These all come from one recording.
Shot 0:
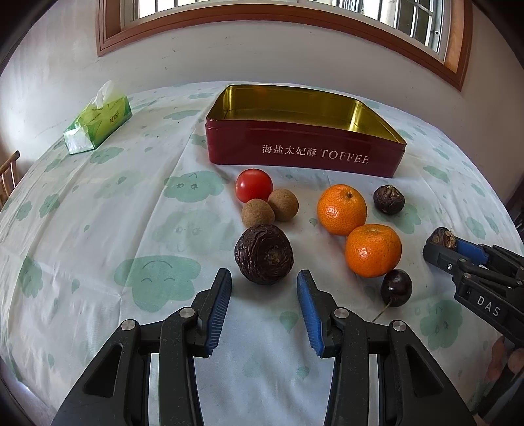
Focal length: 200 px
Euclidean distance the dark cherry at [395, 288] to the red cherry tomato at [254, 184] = 129 millimeters
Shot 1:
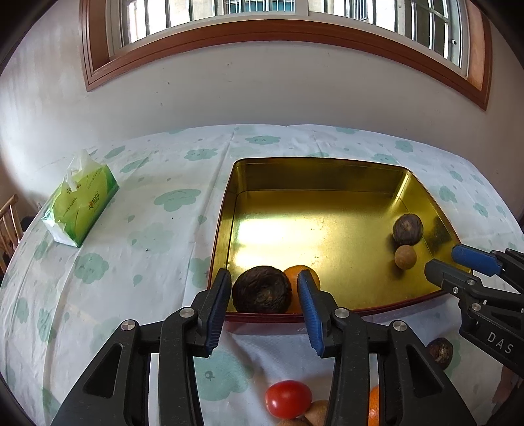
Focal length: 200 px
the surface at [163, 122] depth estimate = 547 millimeters
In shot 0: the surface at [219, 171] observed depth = 200 millimeters
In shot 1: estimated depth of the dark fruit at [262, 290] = 117 millimeters
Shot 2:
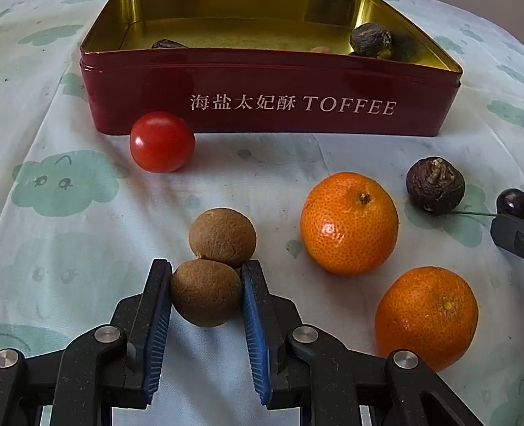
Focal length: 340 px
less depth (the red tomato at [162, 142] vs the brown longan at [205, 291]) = the brown longan
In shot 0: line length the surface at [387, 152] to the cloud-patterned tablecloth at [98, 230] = 317 millimeters
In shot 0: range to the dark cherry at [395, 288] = 107 millimeters
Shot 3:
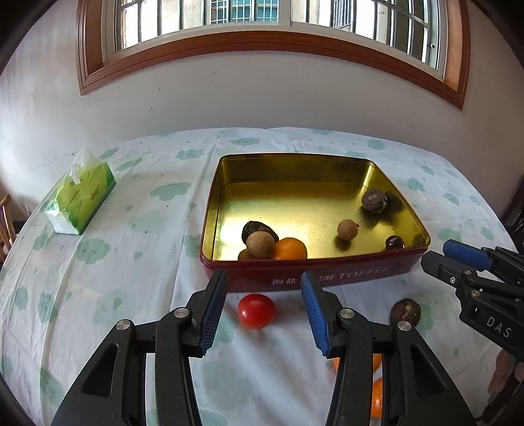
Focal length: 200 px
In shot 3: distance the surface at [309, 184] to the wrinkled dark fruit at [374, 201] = 105 millimeters
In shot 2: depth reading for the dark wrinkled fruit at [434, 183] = 160 millimeters
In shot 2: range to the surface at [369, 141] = 199 millimeters
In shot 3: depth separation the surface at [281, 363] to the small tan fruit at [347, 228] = 80 millimeters
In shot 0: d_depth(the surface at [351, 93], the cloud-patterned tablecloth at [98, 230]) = 427 millimeters
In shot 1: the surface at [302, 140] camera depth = 369 millimeters
